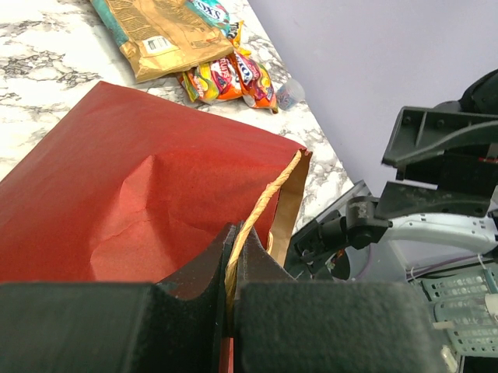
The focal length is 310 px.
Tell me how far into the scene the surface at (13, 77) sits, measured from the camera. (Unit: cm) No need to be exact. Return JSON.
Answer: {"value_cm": 38}
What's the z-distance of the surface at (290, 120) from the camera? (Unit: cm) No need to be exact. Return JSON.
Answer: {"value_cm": 77}
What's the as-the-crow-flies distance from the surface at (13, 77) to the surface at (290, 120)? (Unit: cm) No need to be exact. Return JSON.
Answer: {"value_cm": 56}
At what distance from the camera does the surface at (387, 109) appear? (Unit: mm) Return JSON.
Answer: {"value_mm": 780}
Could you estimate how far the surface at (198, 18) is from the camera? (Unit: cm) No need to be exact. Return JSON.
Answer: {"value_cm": 59}
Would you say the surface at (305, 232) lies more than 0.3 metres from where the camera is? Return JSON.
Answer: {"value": true}
